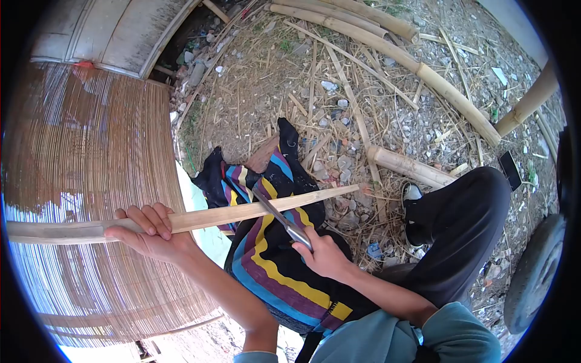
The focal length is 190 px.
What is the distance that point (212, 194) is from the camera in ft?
3.488

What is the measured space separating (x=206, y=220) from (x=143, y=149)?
1.278 meters

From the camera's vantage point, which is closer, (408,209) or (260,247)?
(260,247)

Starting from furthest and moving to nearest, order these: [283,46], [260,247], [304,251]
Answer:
[283,46] > [260,247] > [304,251]

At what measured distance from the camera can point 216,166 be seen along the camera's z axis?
1105 mm

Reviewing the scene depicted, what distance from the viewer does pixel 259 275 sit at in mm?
398

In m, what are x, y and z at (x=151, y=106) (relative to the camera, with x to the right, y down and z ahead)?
(-1.169, -0.577, 1.206)

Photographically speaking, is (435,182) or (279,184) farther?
(279,184)

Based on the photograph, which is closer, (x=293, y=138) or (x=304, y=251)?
(x=304, y=251)

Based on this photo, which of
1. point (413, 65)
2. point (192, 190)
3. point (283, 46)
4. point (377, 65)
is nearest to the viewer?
point (413, 65)

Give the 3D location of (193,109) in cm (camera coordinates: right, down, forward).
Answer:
(-79.0, -54.1, 135.4)

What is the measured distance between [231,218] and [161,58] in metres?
2.544

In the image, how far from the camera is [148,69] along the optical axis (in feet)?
3.940

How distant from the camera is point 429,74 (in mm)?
510

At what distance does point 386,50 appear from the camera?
0.621m

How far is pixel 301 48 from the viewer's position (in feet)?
2.894

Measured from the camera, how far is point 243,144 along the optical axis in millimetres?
1083

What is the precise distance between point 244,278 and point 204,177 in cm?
87.7

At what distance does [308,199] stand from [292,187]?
33.0cm

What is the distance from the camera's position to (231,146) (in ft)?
3.698

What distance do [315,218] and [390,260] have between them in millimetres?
369

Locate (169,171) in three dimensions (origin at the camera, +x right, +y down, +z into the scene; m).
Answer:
(-0.920, -0.016, 1.248)

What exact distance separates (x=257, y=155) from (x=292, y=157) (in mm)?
216
